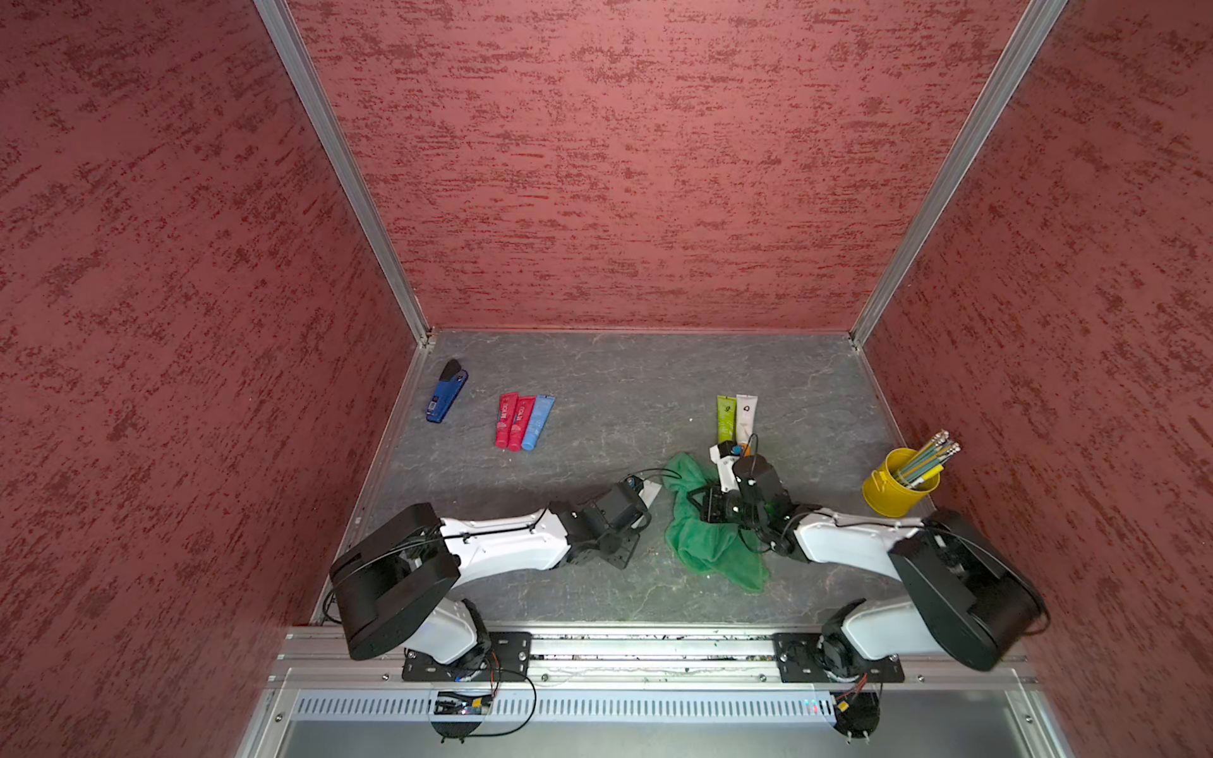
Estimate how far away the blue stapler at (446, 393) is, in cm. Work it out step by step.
Real size ≈ 14.9 cm
Endpoints: (432, 421), (460, 365)
Size in the image = sqrt((460 - 432)^2 + (421 - 365)^2) = 63 px
Focal length ≈ 460 px
Depth = focal length * real size / size in the image = 460 * 14.9 / 63 = 108.8 cm
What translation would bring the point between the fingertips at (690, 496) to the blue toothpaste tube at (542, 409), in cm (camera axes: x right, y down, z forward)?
-32.1, -16.3, 14.6
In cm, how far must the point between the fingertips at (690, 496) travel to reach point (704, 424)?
19.8
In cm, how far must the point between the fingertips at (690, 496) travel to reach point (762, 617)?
24.0
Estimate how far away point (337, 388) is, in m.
0.90
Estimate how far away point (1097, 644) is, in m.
0.65
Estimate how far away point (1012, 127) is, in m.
0.80
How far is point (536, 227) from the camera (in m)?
1.02
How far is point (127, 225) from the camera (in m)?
0.52
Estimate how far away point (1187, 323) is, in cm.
54.6
